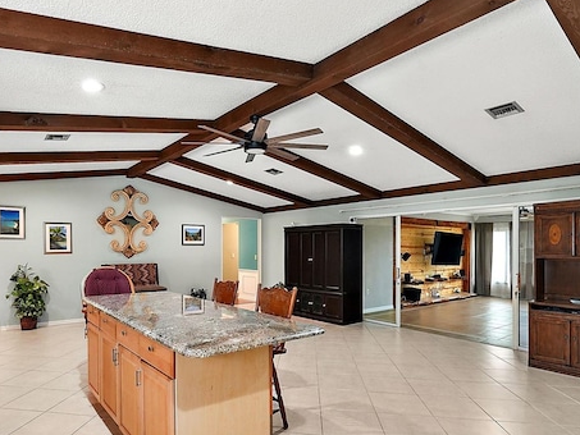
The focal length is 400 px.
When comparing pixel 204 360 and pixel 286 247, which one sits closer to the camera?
pixel 204 360

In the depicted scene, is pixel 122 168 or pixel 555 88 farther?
pixel 122 168

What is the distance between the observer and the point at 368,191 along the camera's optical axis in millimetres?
7065

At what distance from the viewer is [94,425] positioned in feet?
9.46

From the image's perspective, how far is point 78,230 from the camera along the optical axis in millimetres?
7029

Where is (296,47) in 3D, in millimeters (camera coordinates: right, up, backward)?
(31, 1223, -2956)

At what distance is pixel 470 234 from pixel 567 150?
6860 millimetres

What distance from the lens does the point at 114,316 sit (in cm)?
258

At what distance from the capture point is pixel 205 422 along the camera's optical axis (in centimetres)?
201

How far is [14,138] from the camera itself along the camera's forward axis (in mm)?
4293

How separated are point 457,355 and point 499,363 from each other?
1.60ft

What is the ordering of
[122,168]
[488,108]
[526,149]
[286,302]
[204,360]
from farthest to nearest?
[122,168], [526,149], [488,108], [286,302], [204,360]

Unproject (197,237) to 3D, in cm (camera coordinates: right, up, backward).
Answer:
(-208, -45, -865)

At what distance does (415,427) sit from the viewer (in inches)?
123

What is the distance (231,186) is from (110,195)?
94.3 inches

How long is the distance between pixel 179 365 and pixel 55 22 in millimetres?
2014

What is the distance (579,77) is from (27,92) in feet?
14.4

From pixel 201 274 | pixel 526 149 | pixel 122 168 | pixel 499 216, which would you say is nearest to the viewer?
pixel 526 149

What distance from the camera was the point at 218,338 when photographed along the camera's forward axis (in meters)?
2.05

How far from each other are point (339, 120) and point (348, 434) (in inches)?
124

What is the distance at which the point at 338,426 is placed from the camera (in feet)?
10.1

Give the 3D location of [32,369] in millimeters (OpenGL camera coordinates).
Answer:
(-2950, -1737, -4143)

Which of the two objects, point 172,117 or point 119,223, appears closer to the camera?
point 172,117
